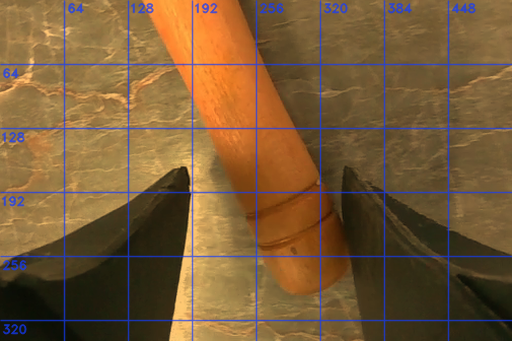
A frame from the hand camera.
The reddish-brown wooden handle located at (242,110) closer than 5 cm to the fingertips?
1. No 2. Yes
2
